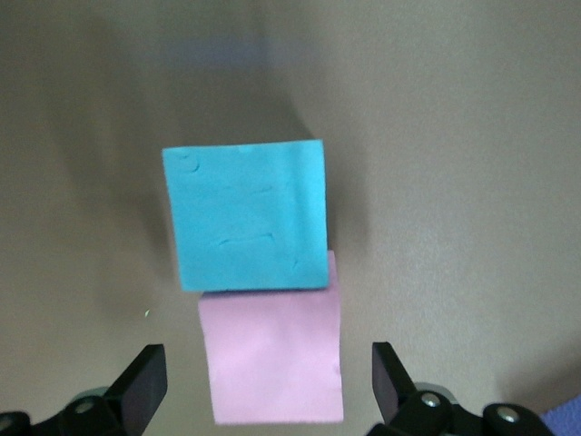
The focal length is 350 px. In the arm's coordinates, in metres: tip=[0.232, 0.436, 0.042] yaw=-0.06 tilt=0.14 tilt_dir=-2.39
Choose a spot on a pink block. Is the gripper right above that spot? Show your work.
Pink block: pixel (271, 359)
Going straight down, the gripper lands at: (269, 347)
Error right in the image ≈ 0.003 m
Error up in the image ≈ 0.002 m
Image right, in the arm's axes = (cos(yaw), sin(yaw)) = (cos(-0.06), sin(-0.06)) = (0.998, -0.060)
Image up, in the arm's axes = (-sin(yaw), cos(yaw)) = (0.060, 0.998)
Move = error right × image right + error up × image up = 0.003 × (0.998, -0.060) + 0.002 × (0.060, 0.998) = (0.003, 0.002) m
New position = tip + move = (0.232, 0.436) + (0.003, 0.002) = (0.235, 0.438) m
Length of the move = √(0.003² + 0.002²) = 0.004 m
Lined up (within 0.02 m)? 0.004 < 0.02, so yes
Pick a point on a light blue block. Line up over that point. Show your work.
Light blue block: pixel (247, 213)
Going straight down, the gripper lands at: (269, 347)
Error right in the image ≈ -0.005 m
Error up in the image ≈ 0.067 m
Image right, in the arm's axes = (cos(yaw), sin(yaw)) = (cos(-0.06), sin(-0.06)) = (0.998, -0.060)
Image up, in the arm's axes = (-sin(yaw), cos(yaw)) = (0.060, 0.998)
Move = error right × image right + error up × image up = -0.005 × (0.998, -0.060) + 0.067 × (0.060, 0.998) = (-0.001, 0.067) m
New position = tip + move = (0.232, 0.436) + (-0.001, 0.067) = (0.231, 0.503) m
Length of the move = √((-0.001)² + 0.067²) = 0.067 m
Lined up already (within 0.02 m)? 0.067 ≥ 0.02, so no
